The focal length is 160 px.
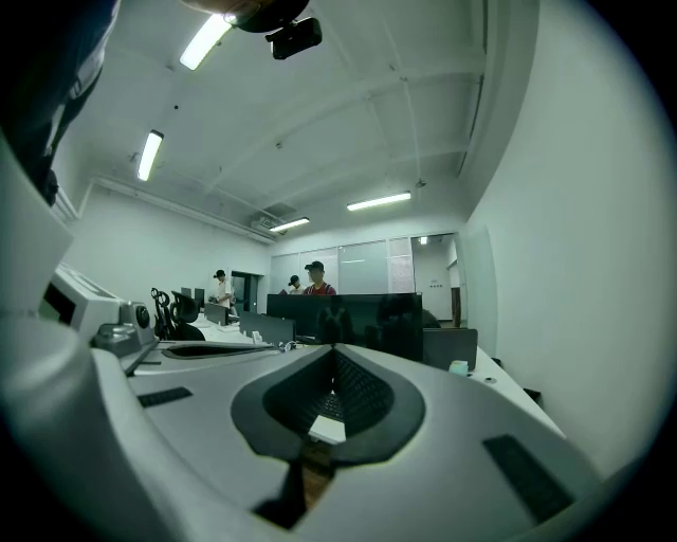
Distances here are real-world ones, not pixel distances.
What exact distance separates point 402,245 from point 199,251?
4.62 meters

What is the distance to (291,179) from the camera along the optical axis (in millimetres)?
2971

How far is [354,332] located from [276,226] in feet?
11.42

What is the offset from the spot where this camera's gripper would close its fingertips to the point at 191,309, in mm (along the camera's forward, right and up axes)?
(604, -829, -181)

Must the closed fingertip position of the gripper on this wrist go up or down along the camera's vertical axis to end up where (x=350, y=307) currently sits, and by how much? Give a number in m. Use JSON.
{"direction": "down", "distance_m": 0.166}

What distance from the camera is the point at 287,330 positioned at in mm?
1201

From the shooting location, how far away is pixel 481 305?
1926mm

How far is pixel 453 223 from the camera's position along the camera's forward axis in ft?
8.55

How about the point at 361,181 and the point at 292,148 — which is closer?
the point at 292,148

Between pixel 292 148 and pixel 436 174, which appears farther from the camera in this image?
pixel 436 174

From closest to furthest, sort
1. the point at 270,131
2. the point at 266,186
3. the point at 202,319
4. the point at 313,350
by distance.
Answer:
the point at 313,350 < the point at 270,131 < the point at 202,319 < the point at 266,186

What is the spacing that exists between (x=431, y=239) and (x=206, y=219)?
497.9 cm

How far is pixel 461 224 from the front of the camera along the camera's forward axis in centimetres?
252.6

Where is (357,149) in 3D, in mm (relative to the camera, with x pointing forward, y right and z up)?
(2317, 317, 2004)

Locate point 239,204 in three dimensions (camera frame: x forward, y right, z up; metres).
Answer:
(3.604, -2.557, 1.662)

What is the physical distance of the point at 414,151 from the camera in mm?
2131

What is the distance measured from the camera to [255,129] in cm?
170.5

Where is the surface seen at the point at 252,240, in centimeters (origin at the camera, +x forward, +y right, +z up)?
(438.3, -255.2, 83.3)

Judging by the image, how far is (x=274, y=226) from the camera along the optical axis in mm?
3727

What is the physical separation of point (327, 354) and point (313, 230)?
13.422 ft

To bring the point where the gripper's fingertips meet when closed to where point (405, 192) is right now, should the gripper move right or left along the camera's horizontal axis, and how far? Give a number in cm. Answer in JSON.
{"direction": "right", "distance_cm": 109.4}

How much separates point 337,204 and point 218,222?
2944mm

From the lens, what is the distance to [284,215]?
14.249 feet

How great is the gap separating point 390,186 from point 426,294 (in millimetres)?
2341

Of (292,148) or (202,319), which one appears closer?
(202,319)

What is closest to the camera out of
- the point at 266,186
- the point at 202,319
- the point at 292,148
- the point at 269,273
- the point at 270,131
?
the point at 270,131

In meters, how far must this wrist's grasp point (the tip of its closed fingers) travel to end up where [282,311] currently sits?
1.45
